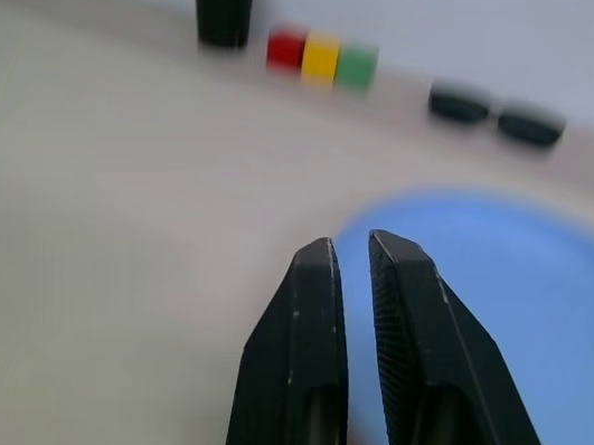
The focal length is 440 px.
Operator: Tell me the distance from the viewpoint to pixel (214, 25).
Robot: 536 millimetres
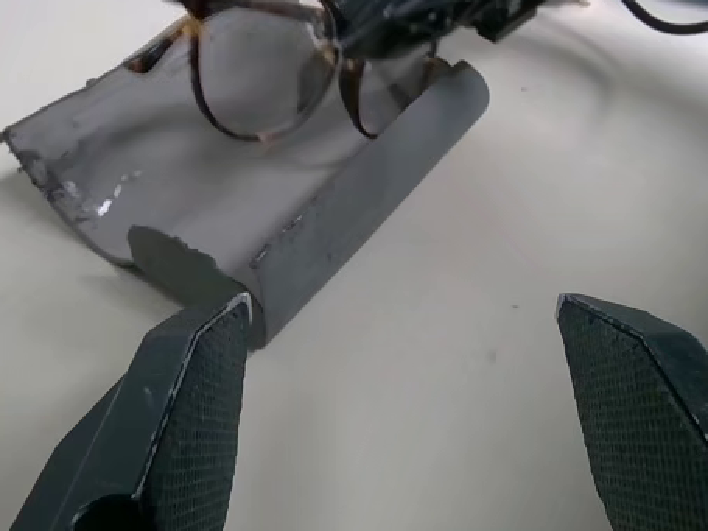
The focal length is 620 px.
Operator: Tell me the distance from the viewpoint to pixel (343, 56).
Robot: 197 millimetres
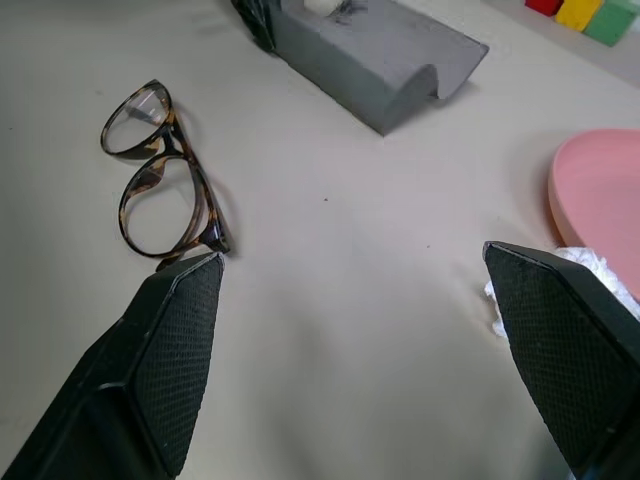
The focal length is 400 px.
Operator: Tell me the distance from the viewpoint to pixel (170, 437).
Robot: 66 millimetres
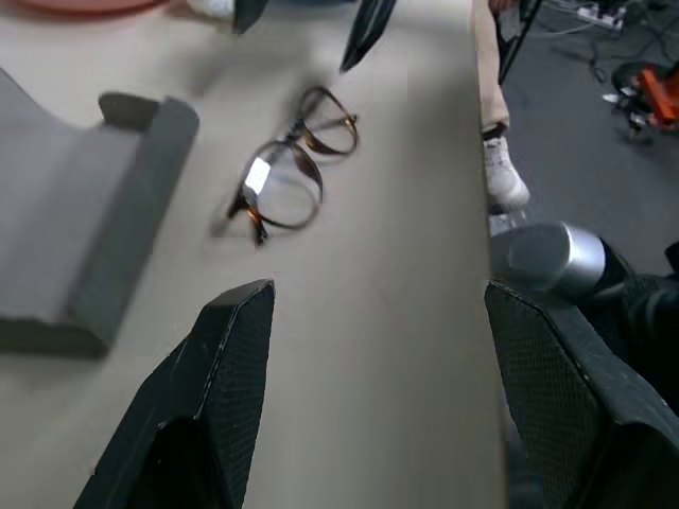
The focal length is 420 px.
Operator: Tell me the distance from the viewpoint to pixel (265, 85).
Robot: 309 millimetres
